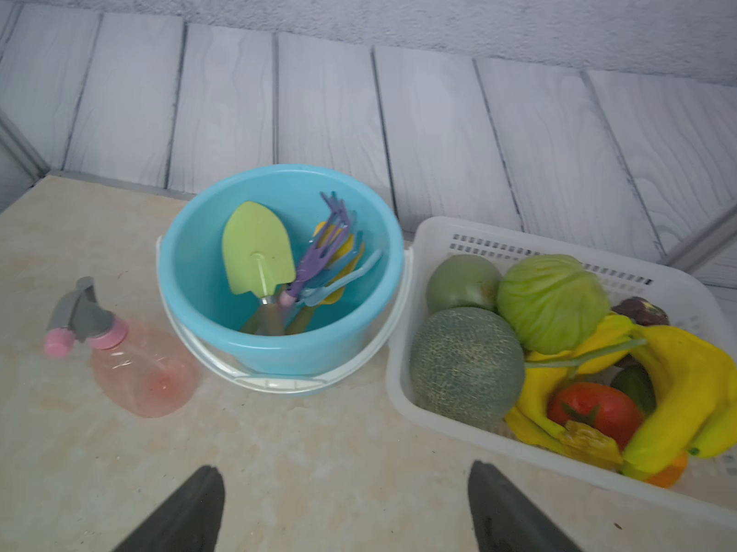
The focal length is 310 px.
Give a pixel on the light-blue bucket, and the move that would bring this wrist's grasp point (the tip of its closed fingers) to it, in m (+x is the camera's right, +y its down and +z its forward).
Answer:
[185, 295], offset (-0.141, -0.041, 0.145)

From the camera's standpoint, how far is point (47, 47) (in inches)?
17.64

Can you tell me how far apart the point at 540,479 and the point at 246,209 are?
0.416 m

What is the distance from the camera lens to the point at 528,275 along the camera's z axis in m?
0.331

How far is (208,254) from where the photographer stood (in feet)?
0.946

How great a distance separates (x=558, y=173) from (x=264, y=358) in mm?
525

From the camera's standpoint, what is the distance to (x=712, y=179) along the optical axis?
0.546 m

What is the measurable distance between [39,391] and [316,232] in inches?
15.21

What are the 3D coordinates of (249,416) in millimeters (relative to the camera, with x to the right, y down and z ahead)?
(-142, 156, 350)

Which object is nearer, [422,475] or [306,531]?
[306,531]

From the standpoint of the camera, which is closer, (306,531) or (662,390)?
(306,531)

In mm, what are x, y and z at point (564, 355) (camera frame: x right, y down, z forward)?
(209, 81, 346)

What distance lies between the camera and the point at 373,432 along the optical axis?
1.162ft

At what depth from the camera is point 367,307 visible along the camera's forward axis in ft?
0.792

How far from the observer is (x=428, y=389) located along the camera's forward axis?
12.14 inches

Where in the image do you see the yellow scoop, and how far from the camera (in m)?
[344, 247], 0.328 m

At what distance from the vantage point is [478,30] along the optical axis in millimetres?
529

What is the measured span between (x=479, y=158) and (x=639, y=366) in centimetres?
33.1

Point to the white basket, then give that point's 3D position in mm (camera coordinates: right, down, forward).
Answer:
[436,228], at (89, -57, 424)
